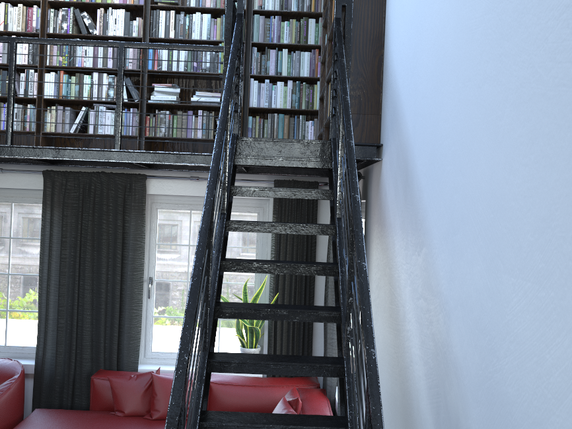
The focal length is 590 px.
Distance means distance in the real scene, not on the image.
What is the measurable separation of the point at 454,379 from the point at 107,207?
407 cm

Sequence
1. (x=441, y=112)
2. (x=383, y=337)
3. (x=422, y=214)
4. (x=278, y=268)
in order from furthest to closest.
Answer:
(x=383, y=337) → (x=278, y=268) → (x=422, y=214) → (x=441, y=112)

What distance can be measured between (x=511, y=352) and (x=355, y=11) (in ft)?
8.13

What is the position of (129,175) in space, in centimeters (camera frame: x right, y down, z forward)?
(-141, -35, 528)

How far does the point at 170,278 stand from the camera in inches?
218

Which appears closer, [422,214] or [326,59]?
[422,214]

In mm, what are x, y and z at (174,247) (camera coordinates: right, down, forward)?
(-1061, 315, 5543)

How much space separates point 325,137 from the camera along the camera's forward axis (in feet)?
12.9

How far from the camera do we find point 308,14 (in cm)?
516

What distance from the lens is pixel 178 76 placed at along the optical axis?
17.3 ft

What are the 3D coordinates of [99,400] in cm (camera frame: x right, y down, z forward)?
(-158, 158, 499)

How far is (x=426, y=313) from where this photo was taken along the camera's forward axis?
2243mm

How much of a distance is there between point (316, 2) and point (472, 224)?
3.88m

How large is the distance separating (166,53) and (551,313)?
4.49 meters

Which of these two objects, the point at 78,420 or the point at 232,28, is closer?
the point at 232,28

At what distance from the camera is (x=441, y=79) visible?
7.05 ft

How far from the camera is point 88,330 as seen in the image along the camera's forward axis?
208 inches

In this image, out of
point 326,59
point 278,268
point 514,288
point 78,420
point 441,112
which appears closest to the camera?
point 514,288

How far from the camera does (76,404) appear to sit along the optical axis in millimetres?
5331

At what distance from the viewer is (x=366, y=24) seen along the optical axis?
3392mm

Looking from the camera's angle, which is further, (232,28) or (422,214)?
(232,28)

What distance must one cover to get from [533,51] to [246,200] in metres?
4.28

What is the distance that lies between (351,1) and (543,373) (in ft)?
8.52
